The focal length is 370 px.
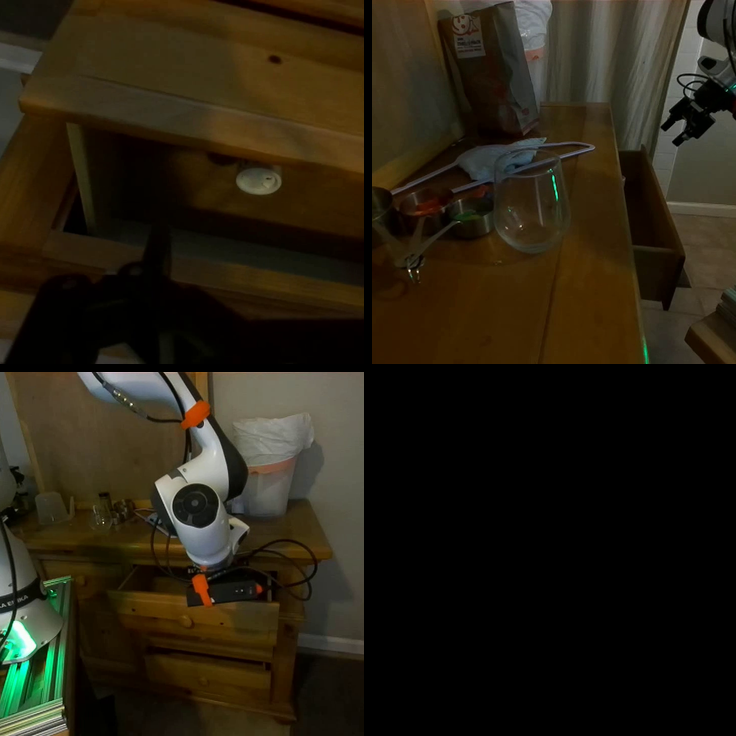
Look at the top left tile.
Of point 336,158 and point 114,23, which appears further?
point 114,23

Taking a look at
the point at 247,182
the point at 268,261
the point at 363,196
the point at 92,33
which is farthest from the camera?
the point at 268,261

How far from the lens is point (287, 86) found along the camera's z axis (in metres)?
0.257

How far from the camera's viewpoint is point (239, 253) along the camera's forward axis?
58.7cm

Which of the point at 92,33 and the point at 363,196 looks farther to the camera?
the point at 363,196

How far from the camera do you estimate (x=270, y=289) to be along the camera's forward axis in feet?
1.174

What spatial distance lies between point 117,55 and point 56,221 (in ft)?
0.619

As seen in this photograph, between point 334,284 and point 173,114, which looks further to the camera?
point 334,284

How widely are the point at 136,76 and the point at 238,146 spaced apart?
8.1 cm

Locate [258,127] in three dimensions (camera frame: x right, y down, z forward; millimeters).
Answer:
(49, -35, 236)

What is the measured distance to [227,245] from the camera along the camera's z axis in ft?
1.943

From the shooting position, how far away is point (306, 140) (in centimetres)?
23.6

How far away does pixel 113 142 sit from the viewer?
0.358 meters

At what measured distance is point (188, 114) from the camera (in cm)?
23.5

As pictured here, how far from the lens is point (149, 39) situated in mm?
265

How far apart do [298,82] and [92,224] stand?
0.232m

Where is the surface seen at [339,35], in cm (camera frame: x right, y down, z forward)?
(12.9, -11.9, 29.7)

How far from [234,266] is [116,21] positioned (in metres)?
0.242

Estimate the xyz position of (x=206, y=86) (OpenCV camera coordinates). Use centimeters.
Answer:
(1.7, -6.4, 24.7)

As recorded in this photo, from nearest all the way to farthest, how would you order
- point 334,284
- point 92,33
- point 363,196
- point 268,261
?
1. point 92,33
2. point 334,284
3. point 363,196
4. point 268,261

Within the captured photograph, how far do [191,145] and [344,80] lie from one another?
0.128 metres

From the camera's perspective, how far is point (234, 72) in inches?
10.12

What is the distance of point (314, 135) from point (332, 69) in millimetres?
68
